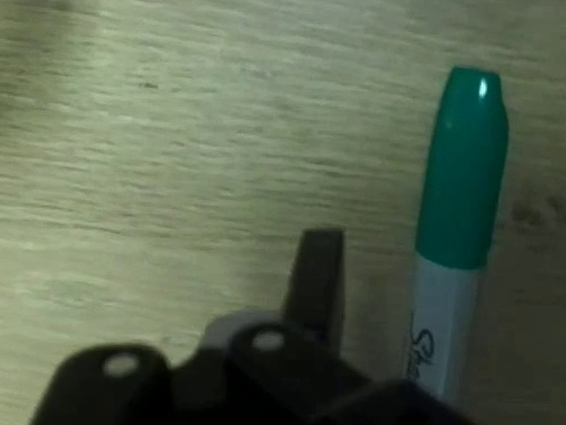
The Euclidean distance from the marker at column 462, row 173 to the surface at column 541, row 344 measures 2 inches.
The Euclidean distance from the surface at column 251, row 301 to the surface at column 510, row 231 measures 3 inches.
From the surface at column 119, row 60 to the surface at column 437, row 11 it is 3 inches.
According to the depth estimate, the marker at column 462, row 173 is 9 inches from the camera.
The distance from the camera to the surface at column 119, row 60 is 9 inches.
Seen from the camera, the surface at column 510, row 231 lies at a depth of 9 inches.
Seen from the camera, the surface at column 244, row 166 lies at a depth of 9 inches.
